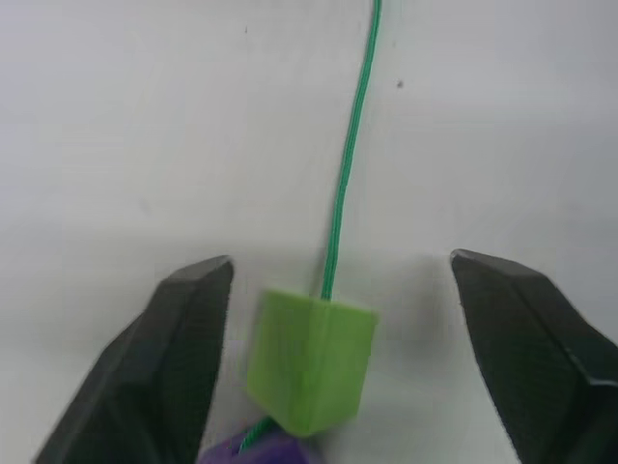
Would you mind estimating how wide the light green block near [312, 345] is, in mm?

The estimated width of the light green block near [312, 345] is 30 mm.

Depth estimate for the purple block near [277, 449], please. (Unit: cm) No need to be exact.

Seen from the camera, the purple block near [277, 449] lies at a depth of 8 cm.

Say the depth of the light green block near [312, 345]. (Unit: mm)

The light green block near [312, 345] appears at a camera distance of 85 mm.

